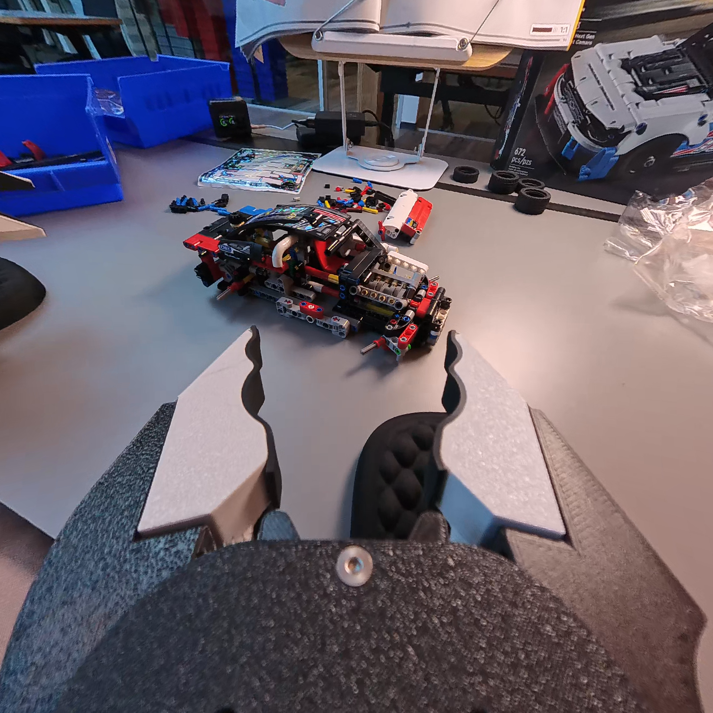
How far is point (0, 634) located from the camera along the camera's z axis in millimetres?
136

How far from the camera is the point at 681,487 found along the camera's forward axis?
18.6 cm

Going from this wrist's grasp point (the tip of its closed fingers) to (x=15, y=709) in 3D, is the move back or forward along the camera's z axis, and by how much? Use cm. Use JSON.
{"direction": "back", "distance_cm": 11.4}

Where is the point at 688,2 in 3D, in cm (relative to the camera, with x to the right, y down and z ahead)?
(37.6, -40.0, 33.9)

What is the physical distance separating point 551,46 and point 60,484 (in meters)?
0.68

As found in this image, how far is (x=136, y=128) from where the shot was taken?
0.54 m

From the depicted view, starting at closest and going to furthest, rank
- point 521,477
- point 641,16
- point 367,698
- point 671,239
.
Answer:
point 367,698 < point 521,477 < point 671,239 < point 641,16

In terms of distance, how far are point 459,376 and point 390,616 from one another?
0.07m

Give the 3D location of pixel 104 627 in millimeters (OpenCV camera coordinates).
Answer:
(-39, 42, 46)

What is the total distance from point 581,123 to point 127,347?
65.1 cm

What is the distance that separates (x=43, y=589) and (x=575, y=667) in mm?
82

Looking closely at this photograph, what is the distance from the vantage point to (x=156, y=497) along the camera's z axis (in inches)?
2.50

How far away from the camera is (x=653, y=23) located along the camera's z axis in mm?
359

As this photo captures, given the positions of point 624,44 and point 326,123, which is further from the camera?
point 326,123

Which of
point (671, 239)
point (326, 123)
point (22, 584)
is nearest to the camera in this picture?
point (22, 584)

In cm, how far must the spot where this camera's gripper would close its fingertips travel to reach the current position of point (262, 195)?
40.7

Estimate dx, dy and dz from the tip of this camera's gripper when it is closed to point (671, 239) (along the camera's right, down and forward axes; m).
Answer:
(0.312, -0.101, 0.143)

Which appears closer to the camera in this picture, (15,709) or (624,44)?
(15,709)

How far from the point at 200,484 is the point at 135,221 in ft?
1.50

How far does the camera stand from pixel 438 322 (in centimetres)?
24.2

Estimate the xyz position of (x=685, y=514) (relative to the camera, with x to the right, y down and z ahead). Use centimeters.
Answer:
(19.3, 9.3, 17.6)

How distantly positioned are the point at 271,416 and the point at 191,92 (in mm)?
755

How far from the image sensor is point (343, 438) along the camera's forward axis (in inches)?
7.93

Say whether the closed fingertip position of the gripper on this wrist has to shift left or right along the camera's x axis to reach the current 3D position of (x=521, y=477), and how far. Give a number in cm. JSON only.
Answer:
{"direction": "right", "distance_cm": 3.7}

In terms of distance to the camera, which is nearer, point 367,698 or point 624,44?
point 367,698

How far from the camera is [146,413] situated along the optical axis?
0.685 feet

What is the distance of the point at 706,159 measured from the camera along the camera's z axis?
0.40 meters
